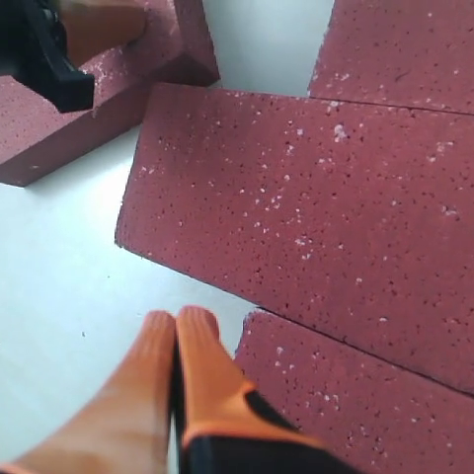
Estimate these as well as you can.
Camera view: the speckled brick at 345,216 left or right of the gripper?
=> right
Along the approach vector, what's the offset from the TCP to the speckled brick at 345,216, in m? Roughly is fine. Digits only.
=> 0.13
